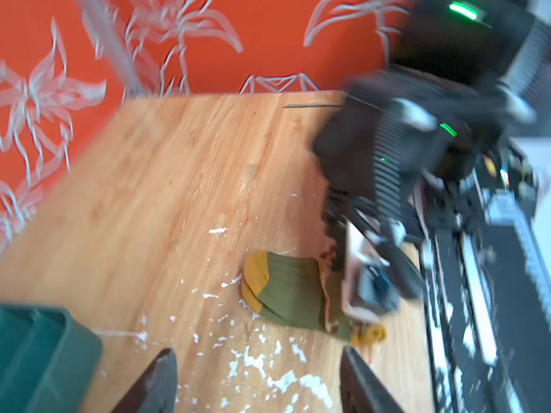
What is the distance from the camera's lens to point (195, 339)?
0.351m

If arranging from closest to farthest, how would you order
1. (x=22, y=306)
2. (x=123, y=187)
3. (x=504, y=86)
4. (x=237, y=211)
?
(x=504, y=86), (x=22, y=306), (x=237, y=211), (x=123, y=187)

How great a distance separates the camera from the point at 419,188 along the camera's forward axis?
0.439 metres

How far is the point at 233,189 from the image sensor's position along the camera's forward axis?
496 mm

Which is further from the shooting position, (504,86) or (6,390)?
(6,390)

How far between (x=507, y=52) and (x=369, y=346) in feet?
0.920

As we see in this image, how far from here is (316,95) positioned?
0.630 m

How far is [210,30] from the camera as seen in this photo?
0.653 m

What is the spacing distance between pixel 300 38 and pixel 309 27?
0.028 meters

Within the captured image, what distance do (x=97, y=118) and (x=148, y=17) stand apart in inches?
10.76

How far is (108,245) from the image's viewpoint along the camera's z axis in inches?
17.95

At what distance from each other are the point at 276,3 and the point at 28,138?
0.589m

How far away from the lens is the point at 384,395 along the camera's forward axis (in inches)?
2.90

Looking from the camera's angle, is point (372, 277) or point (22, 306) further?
point (22, 306)

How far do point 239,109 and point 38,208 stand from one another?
0.473 meters

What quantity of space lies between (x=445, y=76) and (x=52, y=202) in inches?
26.79

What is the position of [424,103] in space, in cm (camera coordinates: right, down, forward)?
(9.3, -6.1, 18.3)

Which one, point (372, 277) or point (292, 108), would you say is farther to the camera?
point (292, 108)

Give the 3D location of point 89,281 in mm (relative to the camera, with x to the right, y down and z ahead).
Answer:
(-297, 111, 419)

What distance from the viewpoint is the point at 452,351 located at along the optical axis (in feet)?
1.046

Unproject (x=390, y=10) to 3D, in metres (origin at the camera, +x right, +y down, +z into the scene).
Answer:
(0.227, -0.368, 0.573)

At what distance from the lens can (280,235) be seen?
429 mm

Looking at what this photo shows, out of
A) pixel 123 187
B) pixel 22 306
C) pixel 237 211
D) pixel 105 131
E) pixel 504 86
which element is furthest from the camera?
pixel 105 131
